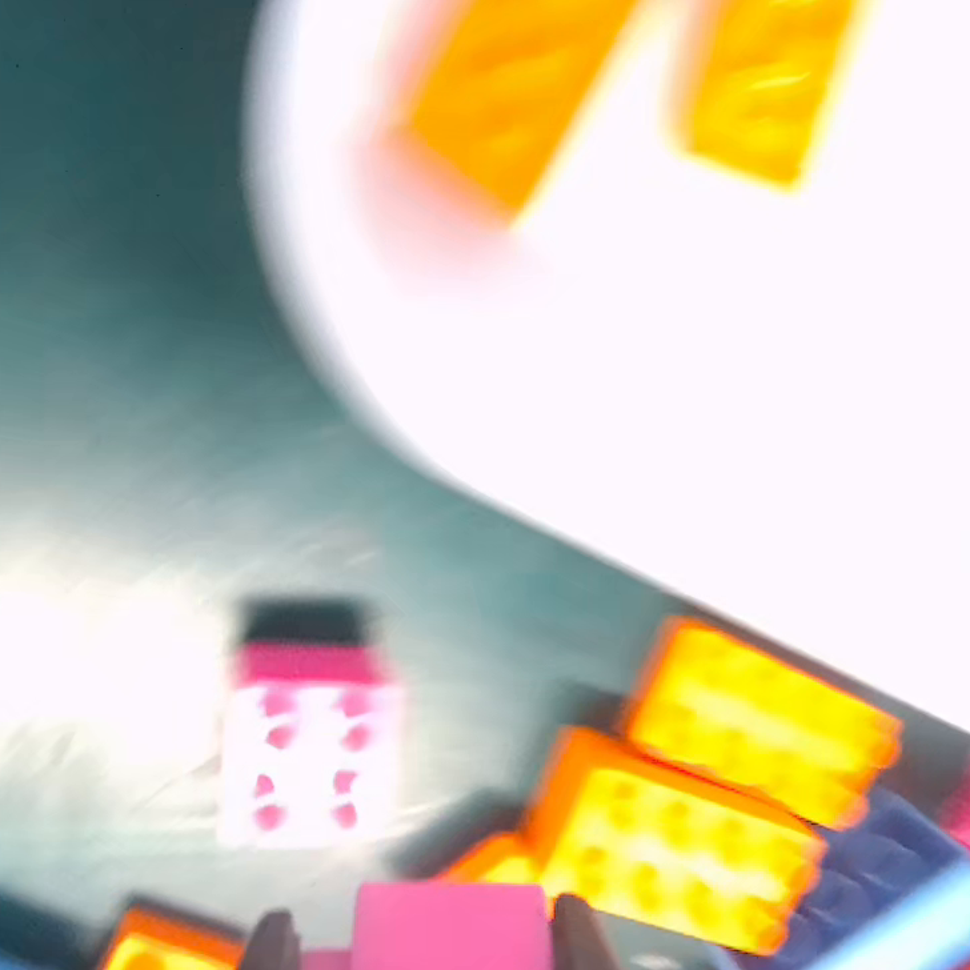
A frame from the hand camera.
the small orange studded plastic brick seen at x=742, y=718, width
about 0.030 m
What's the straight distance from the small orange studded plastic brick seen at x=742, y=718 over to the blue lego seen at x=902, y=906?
about 0.062 m
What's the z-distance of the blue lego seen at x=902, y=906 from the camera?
about 0.219 m
